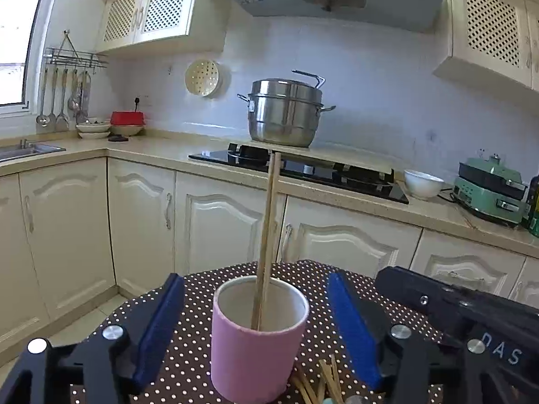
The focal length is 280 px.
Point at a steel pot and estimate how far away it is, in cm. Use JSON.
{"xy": [283, 109], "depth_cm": 95.6}
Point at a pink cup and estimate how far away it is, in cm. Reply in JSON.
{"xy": [251, 363], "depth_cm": 19.8}
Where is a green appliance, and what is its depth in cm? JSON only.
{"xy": [488, 188], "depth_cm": 67.2}
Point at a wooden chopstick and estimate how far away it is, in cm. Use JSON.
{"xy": [264, 274], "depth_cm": 24.7}
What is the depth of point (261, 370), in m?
0.20
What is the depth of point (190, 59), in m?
1.45
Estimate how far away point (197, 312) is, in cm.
34.9
